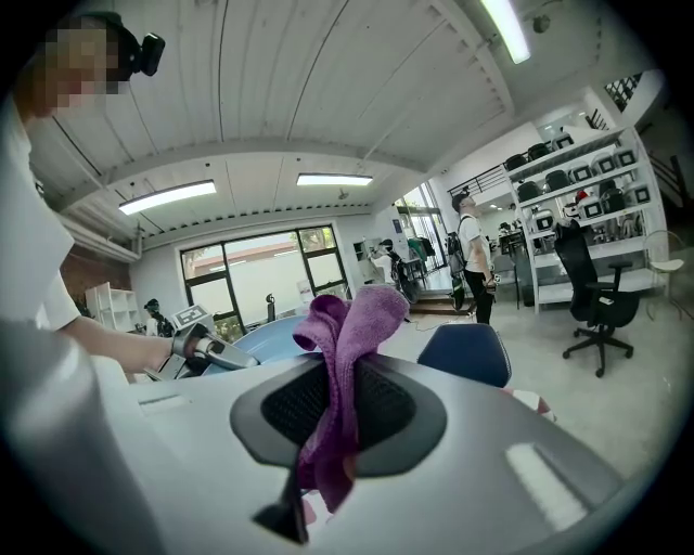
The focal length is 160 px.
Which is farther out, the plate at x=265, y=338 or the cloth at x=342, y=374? plate
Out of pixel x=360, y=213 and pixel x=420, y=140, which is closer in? pixel x=420, y=140
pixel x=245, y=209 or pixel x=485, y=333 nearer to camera pixel x=485, y=333
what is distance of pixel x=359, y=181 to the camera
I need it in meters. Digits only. 2.35
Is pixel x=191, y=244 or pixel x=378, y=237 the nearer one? pixel x=191, y=244
